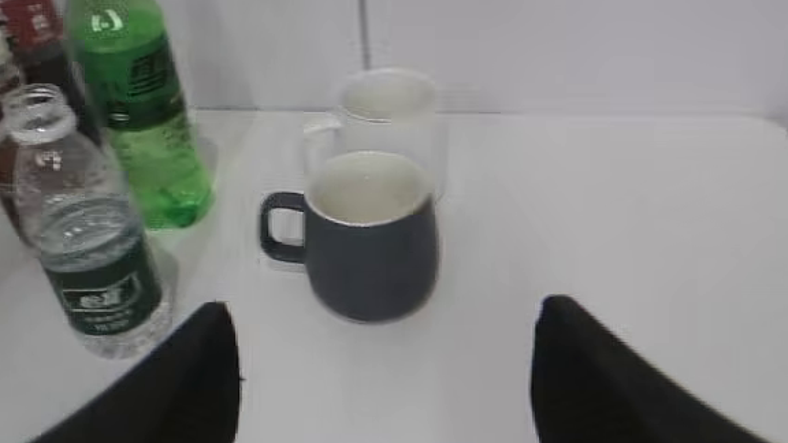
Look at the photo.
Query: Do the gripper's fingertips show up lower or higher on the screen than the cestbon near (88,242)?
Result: lower
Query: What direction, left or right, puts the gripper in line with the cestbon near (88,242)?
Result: left
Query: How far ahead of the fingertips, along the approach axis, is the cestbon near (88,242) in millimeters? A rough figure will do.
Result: 226 mm
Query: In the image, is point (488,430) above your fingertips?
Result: no
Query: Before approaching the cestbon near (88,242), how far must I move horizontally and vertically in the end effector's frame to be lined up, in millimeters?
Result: left 156 mm, then down 91 mm
